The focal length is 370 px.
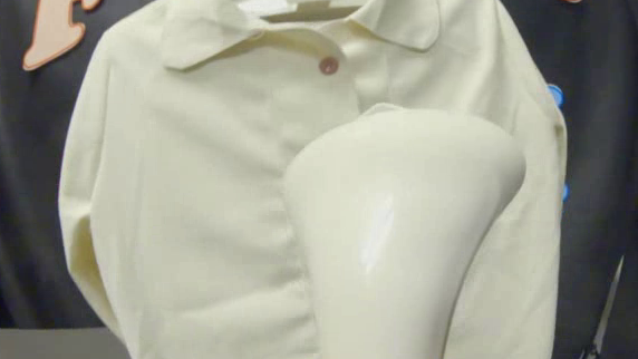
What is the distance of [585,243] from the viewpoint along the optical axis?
641mm

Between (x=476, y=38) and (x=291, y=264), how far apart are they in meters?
0.281

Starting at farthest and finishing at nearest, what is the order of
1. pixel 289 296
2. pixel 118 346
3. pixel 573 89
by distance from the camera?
pixel 573 89, pixel 118 346, pixel 289 296

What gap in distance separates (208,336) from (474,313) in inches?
8.82

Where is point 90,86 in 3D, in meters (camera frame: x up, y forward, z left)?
(0.096, 0.263, 0.201)

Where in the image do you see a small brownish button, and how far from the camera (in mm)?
[328,66], 263 mm

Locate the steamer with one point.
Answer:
[386, 291]

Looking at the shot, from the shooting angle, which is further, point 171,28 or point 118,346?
point 118,346

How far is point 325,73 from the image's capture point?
0.263 m

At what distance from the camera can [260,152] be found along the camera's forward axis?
0.260 meters

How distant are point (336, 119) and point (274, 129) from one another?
45 millimetres

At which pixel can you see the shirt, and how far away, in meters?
(186, 212), 0.255 meters

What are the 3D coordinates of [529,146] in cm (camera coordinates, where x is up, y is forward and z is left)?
(3.9, 29.2, -18.8)

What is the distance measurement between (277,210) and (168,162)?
9.2 cm

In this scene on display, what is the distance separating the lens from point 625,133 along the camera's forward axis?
63.1 centimetres

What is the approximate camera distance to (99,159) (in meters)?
0.257

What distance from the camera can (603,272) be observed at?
0.662 meters

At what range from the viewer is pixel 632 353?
2.107 feet

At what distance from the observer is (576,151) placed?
26.70 inches
